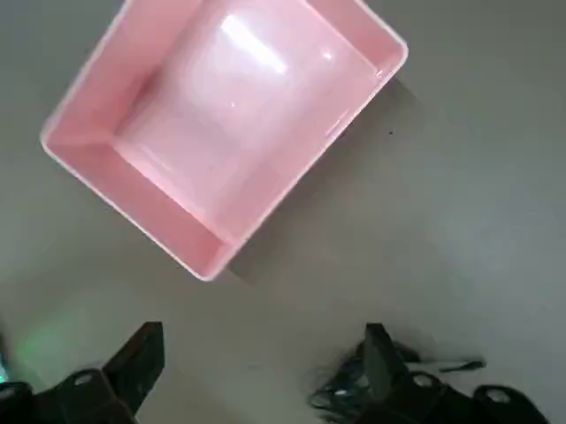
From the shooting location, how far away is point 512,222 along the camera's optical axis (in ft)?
1.424

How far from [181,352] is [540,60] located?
61.3cm

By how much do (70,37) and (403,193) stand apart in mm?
472

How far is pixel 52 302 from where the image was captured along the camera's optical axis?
532 millimetres

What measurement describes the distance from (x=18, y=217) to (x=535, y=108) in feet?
2.329

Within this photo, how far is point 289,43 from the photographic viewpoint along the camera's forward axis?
16.27 inches

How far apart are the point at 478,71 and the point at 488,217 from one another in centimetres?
17.9

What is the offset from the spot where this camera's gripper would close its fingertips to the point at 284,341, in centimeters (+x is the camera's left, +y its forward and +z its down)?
(-0.8, 35.1, 13.4)

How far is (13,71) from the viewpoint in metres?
0.454

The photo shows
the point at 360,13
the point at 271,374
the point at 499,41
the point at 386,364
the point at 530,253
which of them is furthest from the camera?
the point at 271,374

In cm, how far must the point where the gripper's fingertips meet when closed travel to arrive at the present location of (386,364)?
6.4

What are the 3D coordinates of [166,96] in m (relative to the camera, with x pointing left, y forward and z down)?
(0.153, 0.443, -0.156)

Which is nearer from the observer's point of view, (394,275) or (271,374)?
(394,275)

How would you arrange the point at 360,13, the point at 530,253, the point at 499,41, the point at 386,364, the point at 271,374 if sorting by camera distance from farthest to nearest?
the point at 271,374 → the point at 530,253 → the point at 499,41 → the point at 360,13 → the point at 386,364

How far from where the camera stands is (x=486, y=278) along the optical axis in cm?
45.4

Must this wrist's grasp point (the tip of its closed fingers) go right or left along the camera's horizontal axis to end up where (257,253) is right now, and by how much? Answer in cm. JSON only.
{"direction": "left", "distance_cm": 2.9}

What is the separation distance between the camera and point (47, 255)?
0.514 metres

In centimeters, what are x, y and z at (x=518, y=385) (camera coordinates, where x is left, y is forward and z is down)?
(-33.4, 48.5, 24.1)

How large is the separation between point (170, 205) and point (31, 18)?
293 mm

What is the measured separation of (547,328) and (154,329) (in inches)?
21.09

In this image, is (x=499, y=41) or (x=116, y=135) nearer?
(x=499, y=41)

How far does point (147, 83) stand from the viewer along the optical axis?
1.453 feet

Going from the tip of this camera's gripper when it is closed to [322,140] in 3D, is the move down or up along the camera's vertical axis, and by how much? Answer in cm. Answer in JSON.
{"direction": "up", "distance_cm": 14.7}

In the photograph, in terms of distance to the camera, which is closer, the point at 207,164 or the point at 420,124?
the point at 420,124

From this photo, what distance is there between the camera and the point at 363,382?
1.655 feet

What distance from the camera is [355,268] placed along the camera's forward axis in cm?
47.0

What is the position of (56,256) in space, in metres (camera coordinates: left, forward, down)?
(0.344, 0.513, 0.060)
